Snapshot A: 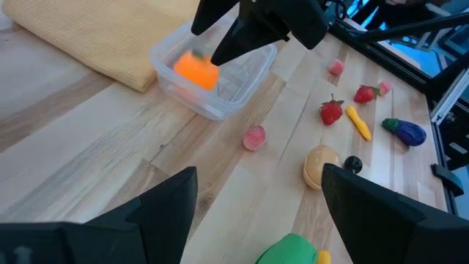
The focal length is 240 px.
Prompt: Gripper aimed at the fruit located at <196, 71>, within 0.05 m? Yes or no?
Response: No

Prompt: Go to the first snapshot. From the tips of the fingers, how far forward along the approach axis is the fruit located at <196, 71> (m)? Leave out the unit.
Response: 0.184

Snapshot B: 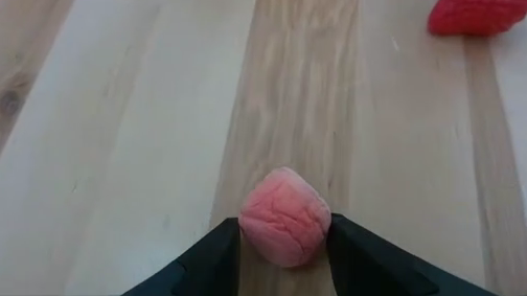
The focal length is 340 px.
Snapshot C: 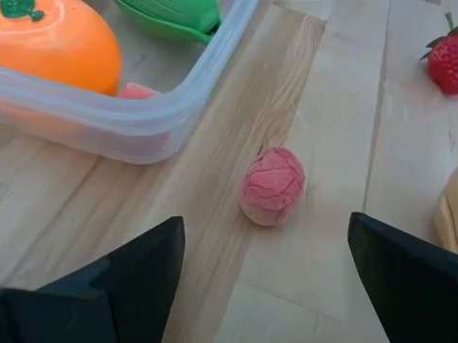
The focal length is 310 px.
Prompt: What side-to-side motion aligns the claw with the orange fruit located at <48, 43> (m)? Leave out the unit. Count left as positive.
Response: 0.077

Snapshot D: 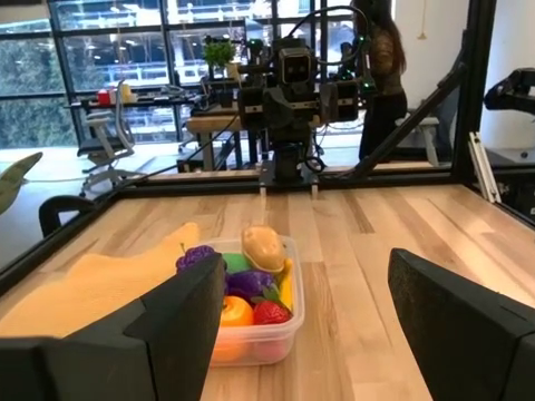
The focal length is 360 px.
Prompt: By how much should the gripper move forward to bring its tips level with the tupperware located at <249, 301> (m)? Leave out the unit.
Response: 0.191

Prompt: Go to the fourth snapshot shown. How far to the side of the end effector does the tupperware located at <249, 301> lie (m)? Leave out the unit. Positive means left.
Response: 0.030

